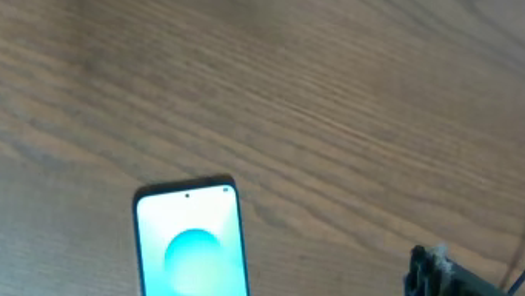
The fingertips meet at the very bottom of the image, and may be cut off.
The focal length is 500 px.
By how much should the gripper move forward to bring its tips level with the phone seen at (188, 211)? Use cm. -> 20.4 centimeters along the approach axis.
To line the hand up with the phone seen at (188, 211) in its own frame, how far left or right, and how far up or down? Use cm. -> You'd move 0.1 centimeters to the left and 14.3 centimeters down.
